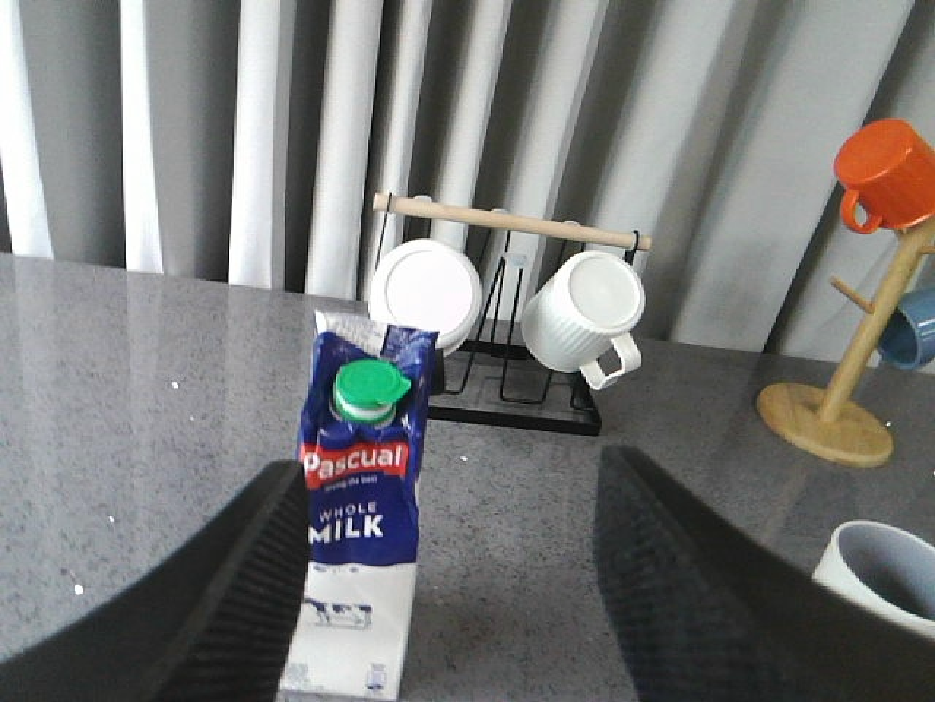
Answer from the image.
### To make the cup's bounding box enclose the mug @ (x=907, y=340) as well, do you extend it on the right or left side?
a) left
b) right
b) right

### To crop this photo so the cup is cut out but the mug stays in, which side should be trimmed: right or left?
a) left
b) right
a) left

